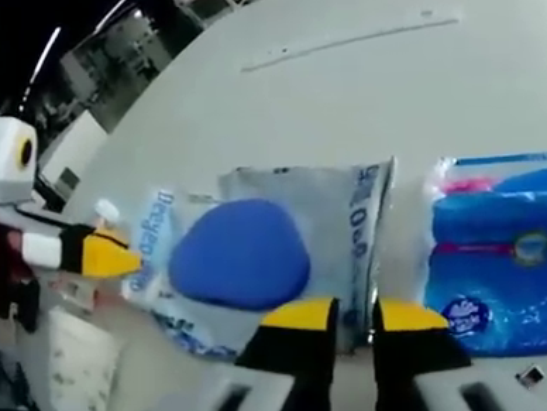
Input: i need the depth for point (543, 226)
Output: Roughly 80 mm from the viewpoint.
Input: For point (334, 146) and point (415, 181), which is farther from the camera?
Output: It's point (334, 146).
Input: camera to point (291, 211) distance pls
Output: Around 178 mm.
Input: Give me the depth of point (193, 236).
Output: About 213 mm from the camera.
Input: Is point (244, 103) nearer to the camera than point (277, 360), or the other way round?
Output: Pretty sure it's point (277, 360).
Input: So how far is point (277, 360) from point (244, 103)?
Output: 304 mm
